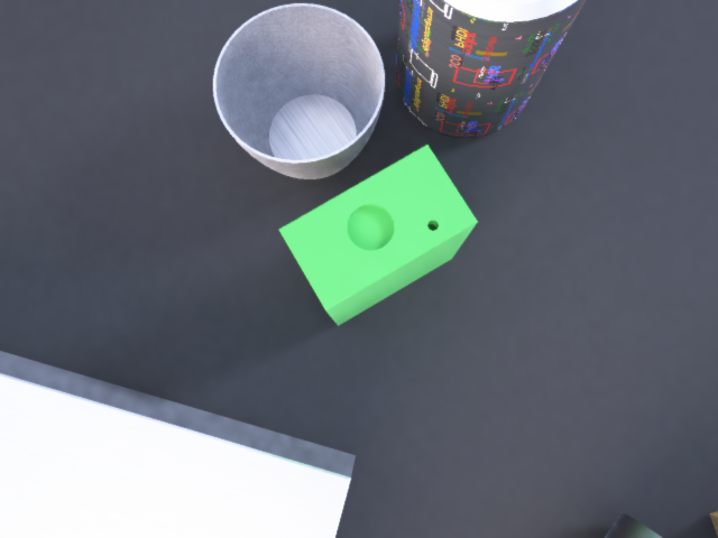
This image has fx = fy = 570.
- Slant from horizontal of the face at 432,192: 0°
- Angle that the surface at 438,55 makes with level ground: 90°
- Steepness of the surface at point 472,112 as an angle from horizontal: 90°
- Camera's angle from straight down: 10°
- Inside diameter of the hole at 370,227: 0.7 inches
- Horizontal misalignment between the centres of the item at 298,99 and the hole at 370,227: 3.0 inches
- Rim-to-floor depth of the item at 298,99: 2.3 inches
